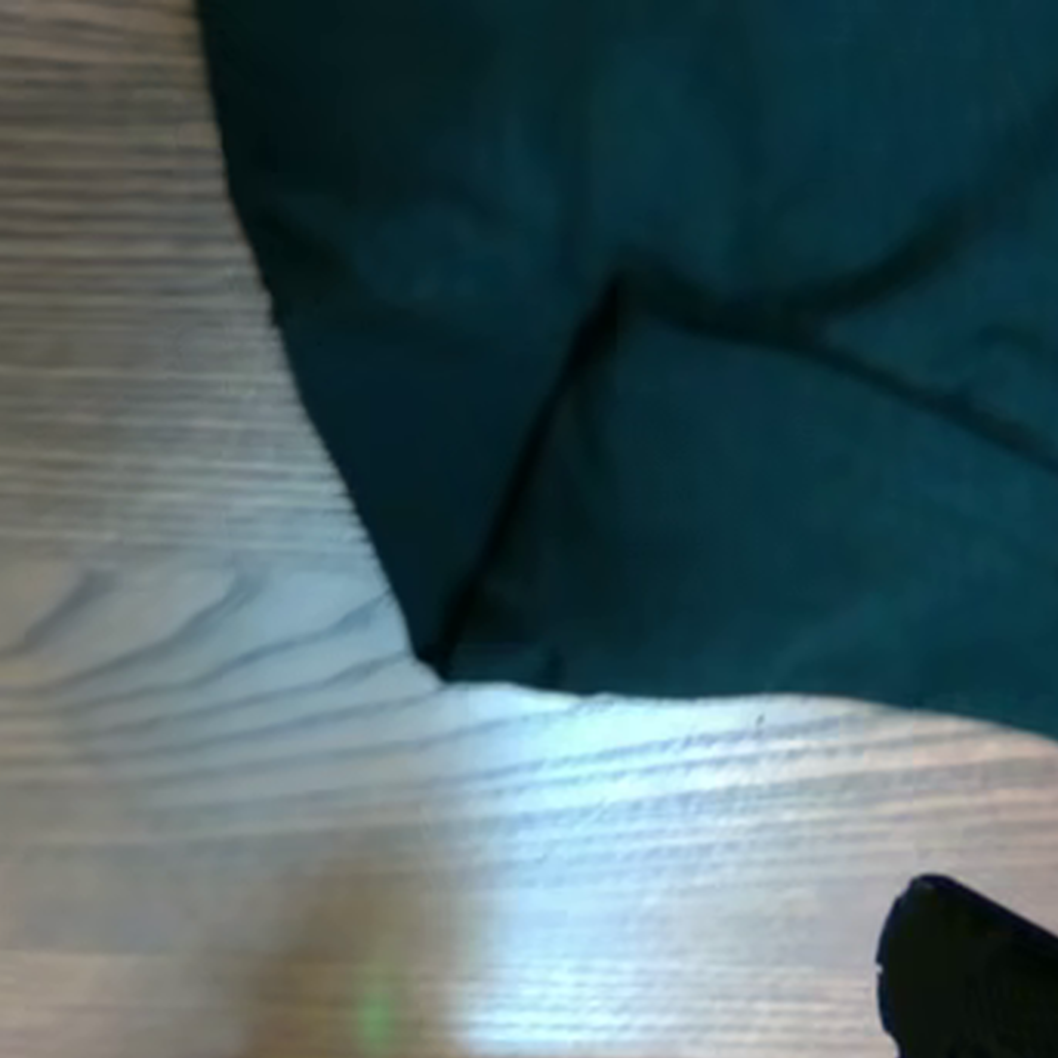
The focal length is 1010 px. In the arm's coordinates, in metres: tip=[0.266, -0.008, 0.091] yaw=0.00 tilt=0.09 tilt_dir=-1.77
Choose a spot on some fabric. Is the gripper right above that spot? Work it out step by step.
Fabric: at (840, 319)
Going straight down, the gripper lands at: (430, 459)
Gap right in the picture ≈ 0.068 m
Gap up in the picture ≈ 0.027 m
Picture right, in the arm's axes = (cos(yaw), sin(yaw)) = (cos(0.00), sin(0.00)) = (1.000, 0.000)
Picture up, in the arm's axes = (-sin(yaw), cos(yaw)) = (0.000, 1.000)
Move = gap right × picture right + gap up × picture up = 0.068 × (1.000, 0.000) + 0.027 × (0.000, 1.000) = (0.068, 0.027) m
Goal = tip + move = (0.266, -0.008) + (0.068, 0.027) = (0.334, 0.019) m
Length of the move = √(0.068² + 0.027²) = 0.073 m
Lined up (within 0.02 m)? 0.073 ≥ 0.02, so no
